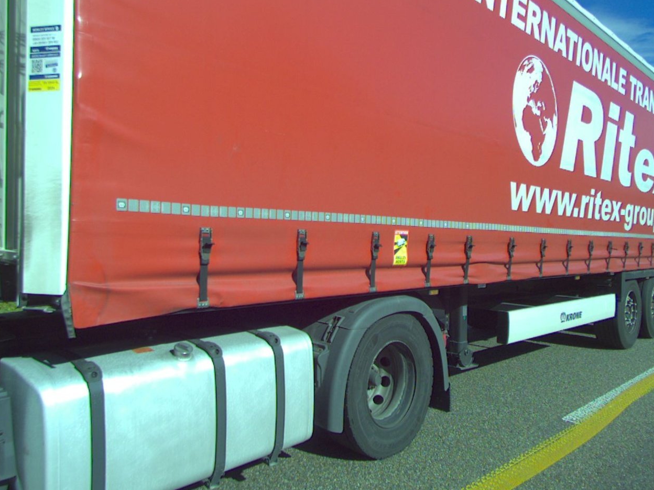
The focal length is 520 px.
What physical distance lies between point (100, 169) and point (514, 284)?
5004mm

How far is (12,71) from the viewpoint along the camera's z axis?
6.12ft

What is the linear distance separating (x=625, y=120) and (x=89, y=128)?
6.99 meters

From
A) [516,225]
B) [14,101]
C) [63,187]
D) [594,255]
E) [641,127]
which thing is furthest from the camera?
[641,127]

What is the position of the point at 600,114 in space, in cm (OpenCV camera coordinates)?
(309, -144, 627)

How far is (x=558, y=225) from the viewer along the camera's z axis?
5.66 meters

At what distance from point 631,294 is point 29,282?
7.83 m

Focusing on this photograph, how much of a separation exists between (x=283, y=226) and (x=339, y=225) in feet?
1.58

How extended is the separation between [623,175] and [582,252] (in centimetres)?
160

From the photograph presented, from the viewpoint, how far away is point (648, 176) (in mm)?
7817

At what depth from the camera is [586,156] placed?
6.09 m

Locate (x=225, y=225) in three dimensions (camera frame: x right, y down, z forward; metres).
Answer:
(-0.61, -0.11, 3.07)

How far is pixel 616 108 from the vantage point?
6866 mm

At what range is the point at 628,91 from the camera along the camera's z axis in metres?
7.42

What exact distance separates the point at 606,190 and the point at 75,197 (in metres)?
6.16

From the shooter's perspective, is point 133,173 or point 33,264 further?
point 133,173

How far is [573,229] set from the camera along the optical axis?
5986 mm

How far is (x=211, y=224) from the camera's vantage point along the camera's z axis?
302cm

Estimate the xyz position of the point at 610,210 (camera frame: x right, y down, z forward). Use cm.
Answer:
(338, -40, 663)

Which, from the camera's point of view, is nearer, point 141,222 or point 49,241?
point 49,241

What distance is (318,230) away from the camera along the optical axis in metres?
3.60

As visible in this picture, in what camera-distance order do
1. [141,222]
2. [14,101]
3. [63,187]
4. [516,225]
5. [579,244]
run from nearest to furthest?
1. [14,101]
2. [63,187]
3. [141,222]
4. [516,225]
5. [579,244]

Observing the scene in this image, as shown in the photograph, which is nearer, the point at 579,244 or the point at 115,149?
the point at 115,149
